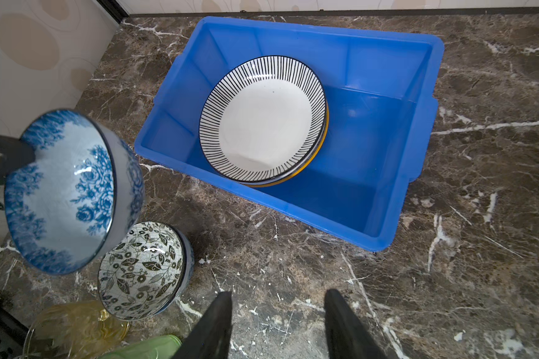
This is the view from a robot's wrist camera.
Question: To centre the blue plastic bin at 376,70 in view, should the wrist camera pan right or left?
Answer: right

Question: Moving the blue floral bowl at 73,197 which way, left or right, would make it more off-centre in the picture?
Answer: left

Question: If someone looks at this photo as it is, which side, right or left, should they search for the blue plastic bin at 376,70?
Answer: right

